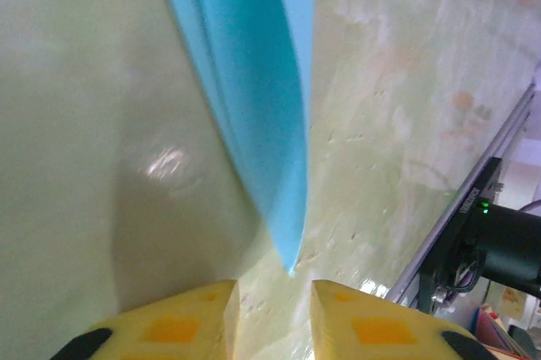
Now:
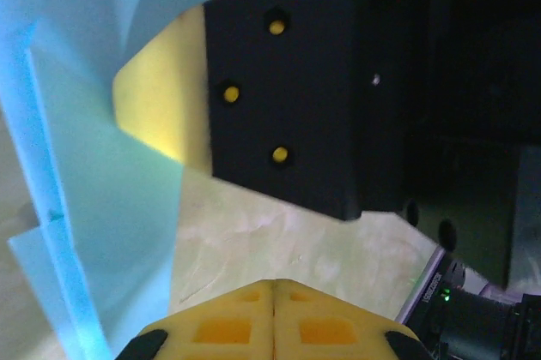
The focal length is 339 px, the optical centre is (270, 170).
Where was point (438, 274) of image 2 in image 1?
[476, 189]
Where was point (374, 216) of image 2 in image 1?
[446, 87]
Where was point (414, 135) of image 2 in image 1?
out of view
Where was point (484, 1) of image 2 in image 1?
out of view
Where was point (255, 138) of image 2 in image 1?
out of view
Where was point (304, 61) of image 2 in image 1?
out of view
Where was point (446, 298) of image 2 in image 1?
[485, 211]
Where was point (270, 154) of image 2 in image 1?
out of view
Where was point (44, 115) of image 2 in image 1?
out of view
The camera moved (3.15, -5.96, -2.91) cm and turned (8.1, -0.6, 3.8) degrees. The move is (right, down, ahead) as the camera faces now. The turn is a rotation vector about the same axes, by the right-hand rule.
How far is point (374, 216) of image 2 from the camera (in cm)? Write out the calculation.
Same point in image 1: (446, 87)
Lens distortion: small
Without the rotation = (446, 87) rotated by (-8.1, 0.6, -3.8) degrees = (442, 125)
Parallax in y = 125 - 216 = -91 px
Pixels from centre = 125 - 170 = -45 px
Depth = (focal length * move down - pixels from centre * move ahead) / parallax = (339 * (-5.96) - (-45) * (-2.91)) / (-91) = (-2020.44 - 130.95) / (-91) = -2151.39 / (-91) = 23.6 cm
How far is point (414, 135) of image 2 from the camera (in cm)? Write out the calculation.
Same point in image 1: out of view, so can't triangulate
Depth ≈ 7.4 cm
